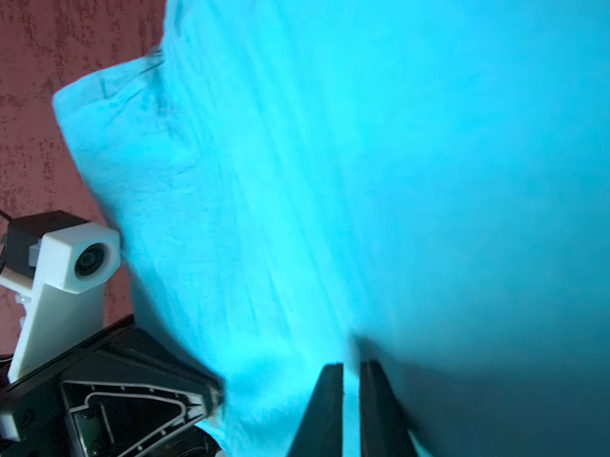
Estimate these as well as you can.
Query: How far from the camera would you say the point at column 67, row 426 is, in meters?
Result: 0.205
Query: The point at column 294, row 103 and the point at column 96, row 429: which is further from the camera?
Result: point at column 96, row 429
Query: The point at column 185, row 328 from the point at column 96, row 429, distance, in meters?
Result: 0.072
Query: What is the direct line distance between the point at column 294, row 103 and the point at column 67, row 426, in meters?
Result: 0.223
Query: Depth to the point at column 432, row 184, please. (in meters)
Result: 0.057
